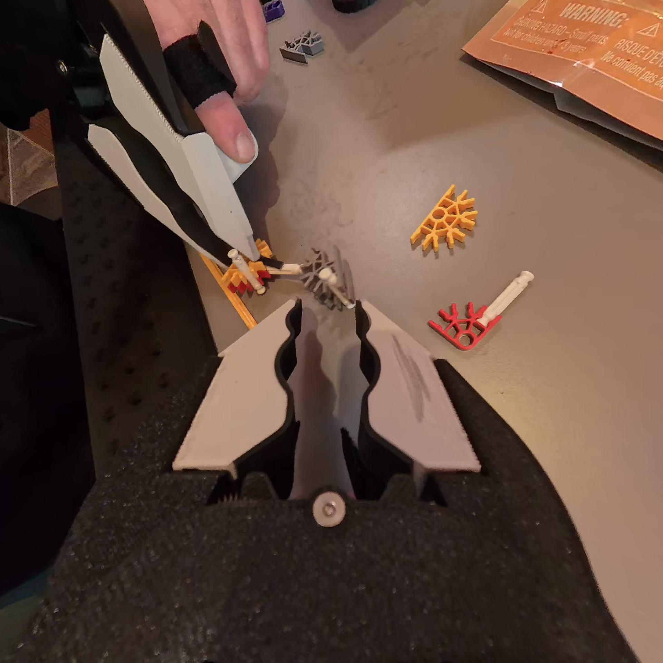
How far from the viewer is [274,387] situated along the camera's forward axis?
8.2 centimetres

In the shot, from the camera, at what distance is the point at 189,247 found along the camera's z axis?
214 millimetres

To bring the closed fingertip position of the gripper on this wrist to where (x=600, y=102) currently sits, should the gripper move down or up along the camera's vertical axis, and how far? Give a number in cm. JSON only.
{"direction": "up", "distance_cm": 9.3}

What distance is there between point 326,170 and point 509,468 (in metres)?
0.194

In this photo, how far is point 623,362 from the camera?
118 mm

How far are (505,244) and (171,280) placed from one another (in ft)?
0.677

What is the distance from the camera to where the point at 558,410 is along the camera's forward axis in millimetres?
121

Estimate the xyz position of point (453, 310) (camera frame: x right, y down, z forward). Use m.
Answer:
(0.061, -0.011, 0.139)

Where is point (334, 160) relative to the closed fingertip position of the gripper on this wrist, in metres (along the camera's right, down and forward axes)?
(0.001, -0.101, 0.037)

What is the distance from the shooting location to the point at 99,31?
108 mm

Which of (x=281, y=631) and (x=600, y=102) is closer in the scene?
(x=281, y=631)

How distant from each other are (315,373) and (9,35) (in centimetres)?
21.4

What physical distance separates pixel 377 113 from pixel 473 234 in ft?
0.363

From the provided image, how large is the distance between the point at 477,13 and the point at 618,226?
0.166 m

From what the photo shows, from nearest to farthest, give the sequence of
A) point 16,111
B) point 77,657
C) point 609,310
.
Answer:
1. point 77,657
2. point 609,310
3. point 16,111

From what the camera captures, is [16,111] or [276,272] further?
[16,111]

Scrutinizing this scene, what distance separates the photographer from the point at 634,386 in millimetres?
115

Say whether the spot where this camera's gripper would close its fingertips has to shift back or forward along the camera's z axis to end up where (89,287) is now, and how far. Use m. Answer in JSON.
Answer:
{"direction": "forward", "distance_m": 0.057}

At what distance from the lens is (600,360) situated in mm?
120

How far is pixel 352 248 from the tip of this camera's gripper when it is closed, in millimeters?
42

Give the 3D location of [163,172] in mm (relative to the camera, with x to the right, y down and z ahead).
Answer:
(-97, -92, 161)

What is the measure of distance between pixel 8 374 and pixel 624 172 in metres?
0.371

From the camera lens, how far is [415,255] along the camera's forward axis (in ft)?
0.515

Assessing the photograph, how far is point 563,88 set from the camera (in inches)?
5.46

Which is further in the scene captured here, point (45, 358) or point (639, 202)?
point (45, 358)

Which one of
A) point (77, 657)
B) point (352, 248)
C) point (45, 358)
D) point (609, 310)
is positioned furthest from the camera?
point (45, 358)

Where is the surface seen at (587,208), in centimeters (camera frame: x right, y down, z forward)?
(12.4, -6.0, 13.4)
